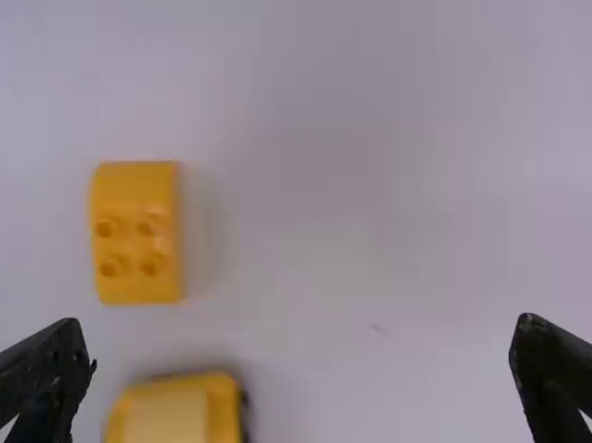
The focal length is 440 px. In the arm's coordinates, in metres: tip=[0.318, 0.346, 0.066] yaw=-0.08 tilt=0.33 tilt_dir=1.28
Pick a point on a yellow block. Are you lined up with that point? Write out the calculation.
Yellow block: pixel (196, 409)
Where the gripper would land: (283, 230)
Gap right in the picture: about -0.037 m
Gap up in the picture: about -0.066 m
Picture right, in the arm's axes = (cos(yaw), sin(yaw)) = (cos(-0.08), sin(-0.08)) = (0.997, -0.080)
Picture up, in the arm's axes = (-sin(yaw), cos(yaw)) = (0.080, 0.997)
Move = gap right * picture right + gap up * picture up = -0.037 * (0.997, -0.080) + (-0.066) * (0.080, 0.997) = (-0.042, -0.063) m
Goal = tip + move = (0.318, 0.346) + (-0.042, -0.063) = (0.276, 0.283) m
Distance to move = sqrt((-0.042)^2 + (-0.063)^2) = 0.076 m
Lined up (within 0.02 m)? 0.076 >= 0.02, so no
